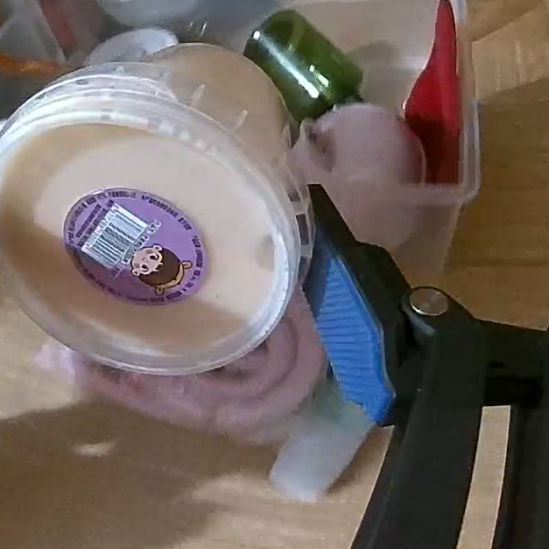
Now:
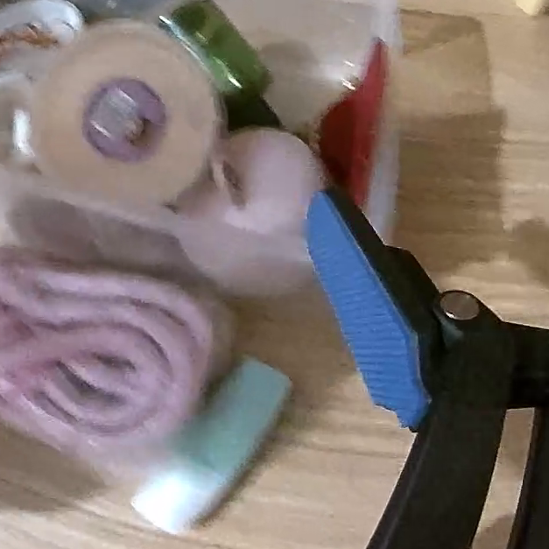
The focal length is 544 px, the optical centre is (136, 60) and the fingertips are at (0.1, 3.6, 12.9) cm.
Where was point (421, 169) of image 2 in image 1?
[506, 135]
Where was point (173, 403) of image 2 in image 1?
[302, 366]
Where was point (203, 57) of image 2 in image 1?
[294, 64]
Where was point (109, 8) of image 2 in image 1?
[200, 32]
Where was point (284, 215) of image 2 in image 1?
[380, 184]
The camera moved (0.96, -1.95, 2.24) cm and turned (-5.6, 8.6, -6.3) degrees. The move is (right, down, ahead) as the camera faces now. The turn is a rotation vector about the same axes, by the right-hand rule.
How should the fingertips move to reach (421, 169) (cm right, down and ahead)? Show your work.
Same point in image 1: (506, 135)
Lens distortion: too large to triangulate
Estimated depth ~ 22.9 cm
Right of the camera ~ 13.6 cm
Down from the camera ~ 5.2 cm
Offset = (right, down, depth) - fingertips = (13.6, 5.2, 22.9) - (0.1, 3.6, 12.9) = (13.5, 1.6, 10.0) cm
Between the fingers? no
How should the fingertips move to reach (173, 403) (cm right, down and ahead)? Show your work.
Same point in image 1: (302, 366)
Lens distortion: large, but it has little effect on this depth
With the camera's turn undone = (302, 366) rotated by (5.6, -8.6, 6.3) degrees = (182, 303)
Shift in y = 303 - 403 = -100 px
Pixels from centre = 303 - 60 = 243 px
Depth = (focal length * move down - pixels from centre * move ahead) / shift = (544 * (-1.95) - 243 * 2.24) / (-100) = (-1060.8 - 544.32) / (-100) = -1605.12 / (-100) = 16.1 cm
Right of the camera ~ 1.3 cm
Down from the camera ~ 11.9 cm
Offset = (right, down, depth) - fingertips = (1.3, 11.9, 16.1) - (0.1, 3.6, 12.9) = (1.2, 8.3, 3.2) cm
Between the fingers? no
